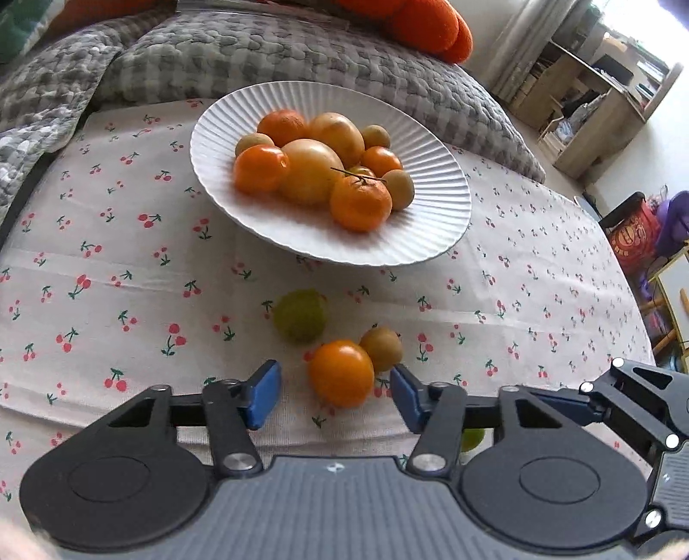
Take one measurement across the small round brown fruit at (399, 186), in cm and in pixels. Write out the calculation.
True size ≈ 2.8 cm
Edges: (394, 169), (406, 207)
Size in pixels = √((406 − 394)² + (207 − 169)²) = 40 px
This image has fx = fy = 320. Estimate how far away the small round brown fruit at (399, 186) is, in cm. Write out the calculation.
Depth = focal length × true size ÷ size in pixels = 320 × 2.8 ÷ 40 = 22.4 cm
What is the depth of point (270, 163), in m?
0.17
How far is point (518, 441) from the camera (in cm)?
6.1
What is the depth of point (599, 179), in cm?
139.7
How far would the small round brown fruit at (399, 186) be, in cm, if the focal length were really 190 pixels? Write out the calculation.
Depth = focal length × true size ÷ size in pixels = 190 × 2.8 ÷ 40 = 13.3 cm
